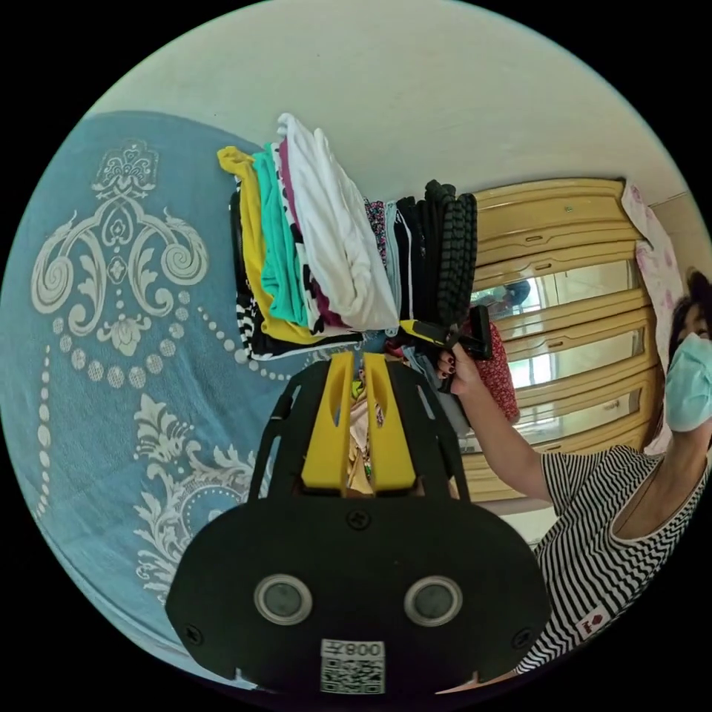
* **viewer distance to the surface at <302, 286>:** 21.2 centimetres
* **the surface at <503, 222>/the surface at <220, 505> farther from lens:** the surface at <503, 222>
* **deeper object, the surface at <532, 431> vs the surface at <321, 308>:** the surface at <532, 431>
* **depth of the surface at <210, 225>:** 19.8 centimetres
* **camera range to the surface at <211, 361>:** 20.4 centimetres
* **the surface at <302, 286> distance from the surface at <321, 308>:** 3.2 centimetres
